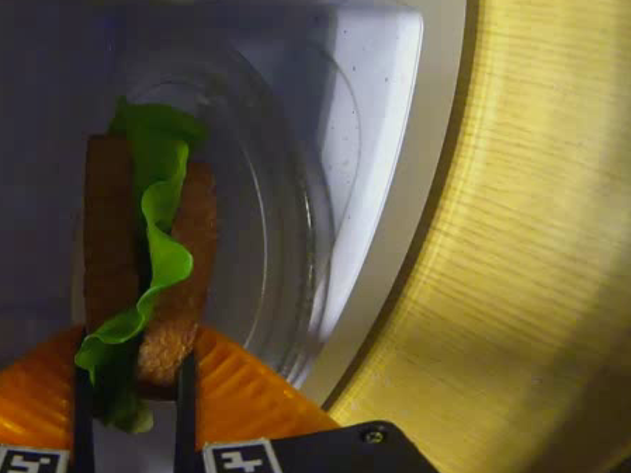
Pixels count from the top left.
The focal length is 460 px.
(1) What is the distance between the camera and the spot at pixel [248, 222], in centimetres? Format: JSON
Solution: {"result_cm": 17.7}
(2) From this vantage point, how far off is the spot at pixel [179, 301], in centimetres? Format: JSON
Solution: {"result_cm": 10.9}
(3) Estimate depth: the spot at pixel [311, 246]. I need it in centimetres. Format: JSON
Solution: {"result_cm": 15.8}
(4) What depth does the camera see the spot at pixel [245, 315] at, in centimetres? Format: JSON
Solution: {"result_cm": 18.3}
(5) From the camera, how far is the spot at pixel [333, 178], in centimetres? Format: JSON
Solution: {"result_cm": 14.8}
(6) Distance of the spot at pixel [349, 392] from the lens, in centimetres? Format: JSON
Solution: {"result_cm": 21.8}
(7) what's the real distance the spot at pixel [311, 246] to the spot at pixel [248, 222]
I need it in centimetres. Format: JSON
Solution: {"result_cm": 3.4}
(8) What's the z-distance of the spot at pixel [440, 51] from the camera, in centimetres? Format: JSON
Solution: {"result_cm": 12.8}
